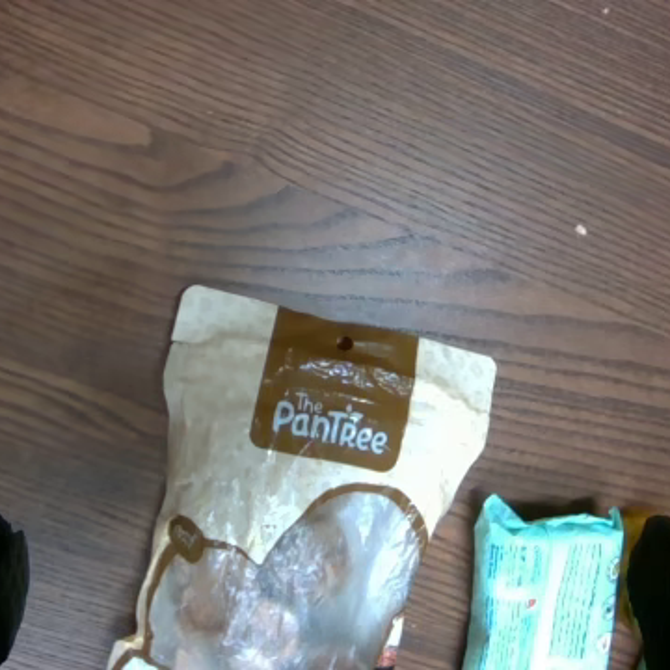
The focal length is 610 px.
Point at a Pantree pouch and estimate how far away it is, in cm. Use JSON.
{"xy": [330, 412], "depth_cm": 27.0}
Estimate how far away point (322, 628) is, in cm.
27.8
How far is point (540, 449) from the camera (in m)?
0.316
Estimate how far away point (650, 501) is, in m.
0.327
